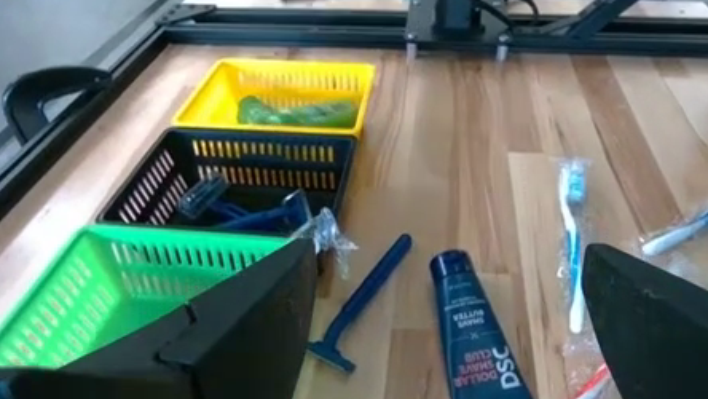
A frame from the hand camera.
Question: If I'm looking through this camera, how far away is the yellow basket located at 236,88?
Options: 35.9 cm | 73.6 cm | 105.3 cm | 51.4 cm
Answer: 51.4 cm

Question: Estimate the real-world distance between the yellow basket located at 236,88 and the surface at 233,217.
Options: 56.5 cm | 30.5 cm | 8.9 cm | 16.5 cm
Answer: 16.5 cm

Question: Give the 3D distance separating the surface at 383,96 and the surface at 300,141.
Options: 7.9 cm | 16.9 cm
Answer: 16.9 cm

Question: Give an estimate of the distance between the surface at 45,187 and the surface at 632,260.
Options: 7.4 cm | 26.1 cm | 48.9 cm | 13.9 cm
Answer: 48.9 cm

